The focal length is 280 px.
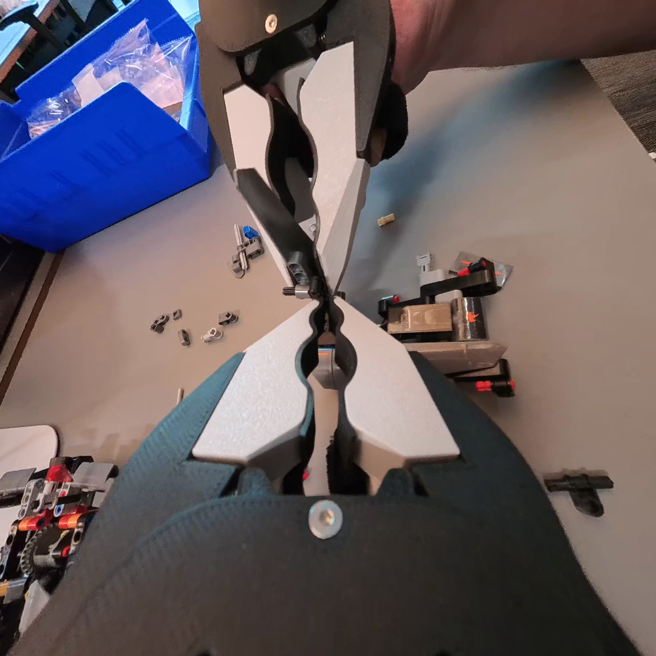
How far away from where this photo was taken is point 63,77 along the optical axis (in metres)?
0.37

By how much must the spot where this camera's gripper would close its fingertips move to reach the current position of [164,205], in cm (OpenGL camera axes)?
(-19.7, 13.3, -18.0)

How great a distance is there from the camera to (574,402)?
0.14 metres

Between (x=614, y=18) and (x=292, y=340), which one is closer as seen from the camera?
(x=292, y=340)

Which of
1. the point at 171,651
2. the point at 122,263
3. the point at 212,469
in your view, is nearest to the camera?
the point at 171,651

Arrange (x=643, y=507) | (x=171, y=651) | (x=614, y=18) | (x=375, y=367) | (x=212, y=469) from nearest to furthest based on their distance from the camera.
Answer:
(x=171, y=651), (x=212, y=469), (x=375, y=367), (x=643, y=507), (x=614, y=18)

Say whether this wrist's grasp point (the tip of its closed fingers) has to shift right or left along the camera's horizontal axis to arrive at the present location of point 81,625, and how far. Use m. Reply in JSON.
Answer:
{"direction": "left", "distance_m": 0.034}

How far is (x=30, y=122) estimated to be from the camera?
0.38 m

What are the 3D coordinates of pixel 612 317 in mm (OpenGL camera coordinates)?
(147, 5, -142)

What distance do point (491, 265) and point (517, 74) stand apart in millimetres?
200

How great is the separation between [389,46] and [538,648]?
164 mm

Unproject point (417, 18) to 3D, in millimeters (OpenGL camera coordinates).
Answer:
(43, 148, -132)

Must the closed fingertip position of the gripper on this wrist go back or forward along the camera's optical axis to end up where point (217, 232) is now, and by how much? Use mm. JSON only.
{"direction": "forward", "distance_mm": 127}

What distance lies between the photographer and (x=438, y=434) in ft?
0.22

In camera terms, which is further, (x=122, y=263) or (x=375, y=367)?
(x=122, y=263)

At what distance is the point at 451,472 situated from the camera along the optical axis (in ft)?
0.20

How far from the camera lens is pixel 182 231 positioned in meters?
0.30

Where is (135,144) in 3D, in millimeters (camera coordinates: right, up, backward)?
(-188, 180, -270)

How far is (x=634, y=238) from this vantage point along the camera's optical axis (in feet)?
0.50

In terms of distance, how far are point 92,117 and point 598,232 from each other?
39.5cm

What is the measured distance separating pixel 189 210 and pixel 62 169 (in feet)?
0.39

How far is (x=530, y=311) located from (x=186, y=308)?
0.26 metres

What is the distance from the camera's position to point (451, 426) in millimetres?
70

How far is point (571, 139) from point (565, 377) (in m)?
0.17

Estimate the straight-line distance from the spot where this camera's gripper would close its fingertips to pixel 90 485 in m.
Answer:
0.19

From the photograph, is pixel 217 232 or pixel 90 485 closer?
pixel 90 485

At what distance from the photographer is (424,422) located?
0.07 m
